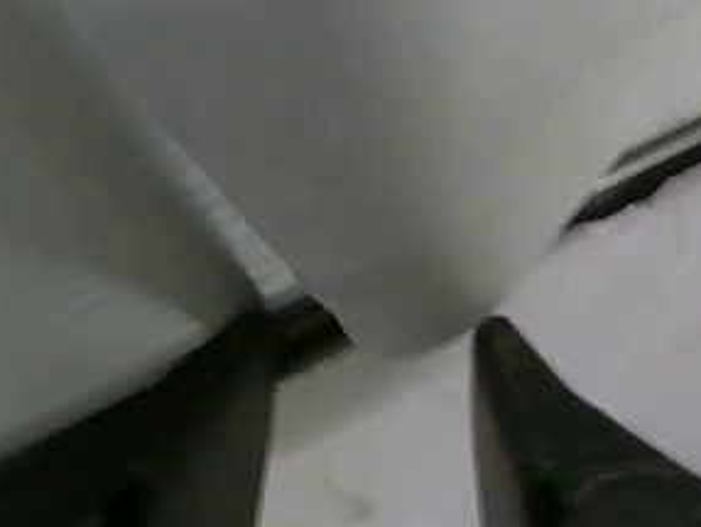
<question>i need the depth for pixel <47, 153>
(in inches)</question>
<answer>4</answer>
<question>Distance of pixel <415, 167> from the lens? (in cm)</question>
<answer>13</answer>
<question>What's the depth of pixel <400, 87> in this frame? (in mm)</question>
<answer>116</answer>
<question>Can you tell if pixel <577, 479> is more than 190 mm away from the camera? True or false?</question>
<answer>False.</answer>
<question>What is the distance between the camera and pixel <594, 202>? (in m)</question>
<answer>0.16</answer>
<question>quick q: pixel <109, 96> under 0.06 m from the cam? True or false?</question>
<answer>False.</answer>
